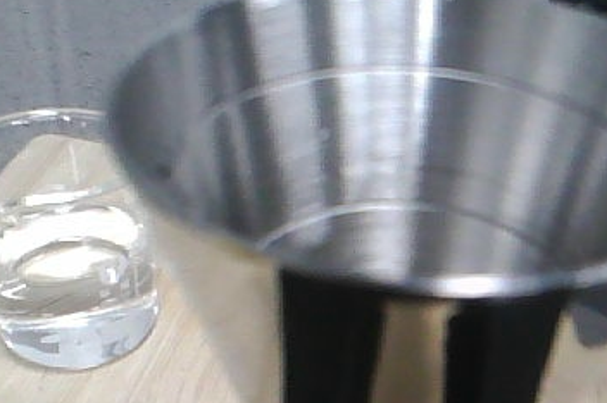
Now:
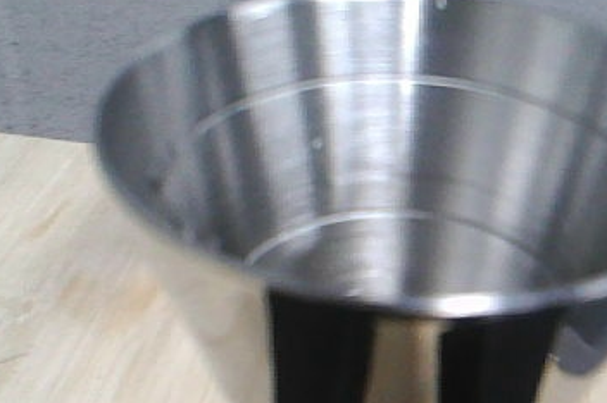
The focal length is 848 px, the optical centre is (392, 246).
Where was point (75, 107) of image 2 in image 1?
hidden
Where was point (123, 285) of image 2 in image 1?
hidden
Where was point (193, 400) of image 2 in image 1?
hidden
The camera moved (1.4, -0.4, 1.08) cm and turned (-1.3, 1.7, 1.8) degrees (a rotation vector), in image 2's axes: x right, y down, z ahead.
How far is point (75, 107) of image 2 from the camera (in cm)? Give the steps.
Same point in image 1: hidden, so can't triangulate
Depth: about 40.7 cm
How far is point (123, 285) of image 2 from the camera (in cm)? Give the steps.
Same point in image 1: hidden, so can't triangulate
Depth: about 27.2 cm
